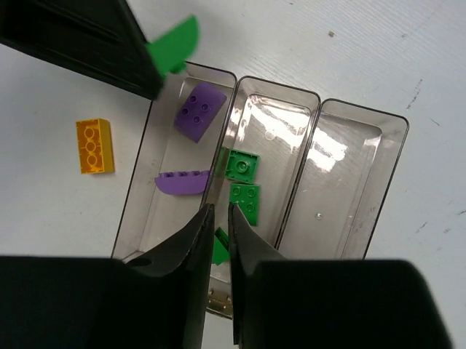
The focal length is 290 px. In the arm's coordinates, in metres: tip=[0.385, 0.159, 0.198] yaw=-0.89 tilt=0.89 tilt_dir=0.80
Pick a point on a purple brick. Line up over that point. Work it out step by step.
Purple brick: pixel (201, 107)
Where the gripper would land: (250, 193)
Gap right in the picture ≈ -0.053 m
Gap up in the picture ≈ 0.093 m
Picture right, in the arm's axes = (cos(yaw), sin(yaw)) = (cos(-0.89), sin(-0.89)) = (0.629, -0.777)
Picture up, in the arm's axes = (-sin(yaw), cos(yaw)) = (0.777, 0.629)
Move = gap right · picture right + gap up · picture up = -0.053 · (0.629, -0.777) + 0.093 · (0.777, 0.629) = (0.039, 0.100) m
New position = tip + move = (0.385, 0.159) + (0.039, 0.100) = (0.424, 0.259) m
Distance to move = √(0.039² + 0.100²) = 0.107 m
Lined up to begin with (within 0.02 m)? 0.107 ≥ 0.02, so no
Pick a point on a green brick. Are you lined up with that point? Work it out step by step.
Green brick: pixel (242, 165)
Where the gripper would land: (250, 193)
Gap right in the picture ≈ -0.010 m
Gap up in the picture ≈ 0.030 m
Picture right, in the arm's axes = (cos(yaw), sin(yaw)) = (cos(-0.89), sin(-0.89)) = (0.629, -0.777)
Picture up, in the arm's axes = (-sin(yaw), cos(yaw)) = (0.777, 0.629)
Move = gap right · picture right + gap up · picture up = -0.010 · (0.629, -0.777) + 0.030 · (0.777, 0.629) = (0.017, 0.027) m
New position = tip + move = (0.385, 0.159) + (0.017, 0.027) = (0.402, 0.186) m
Distance to move = √(0.017² + 0.027²) = 0.032 m
Lined up (within 0.02 m)? 0.032 ≥ 0.02, so no
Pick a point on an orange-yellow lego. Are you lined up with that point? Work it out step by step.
Orange-yellow lego: pixel (95, 139)
Where the gripper would land: (250, 193)
Gap right in the picture ≈ -0.187 m
Gap up in the picture ≈ 0.061 m
Picture right, in the arm's axes = (cos(yaw), sin(yaw)) = (cos(-0.89), sin(-0.89)) = (0.629, -0.777)
Picture up, in the arm's axes = (-sin(yaw), cos(yaw)) = (0.777, 0.629)
Move = gap right · picture right + gap up · picture up = -0.187 · (0.629, -0.777) + 0.061 · (0.777, 0.629) = (-0.070, 0.184) m
New position = tip + move = (0.385, 0.159) + (-0.070, 0.184) = (0.315, 0.343) m
Distance to move = √((-0.070)² + 0.184²) = 0.197 m
Lined up (within 0.02 m)? 0.197 ≥ 0.02, so no
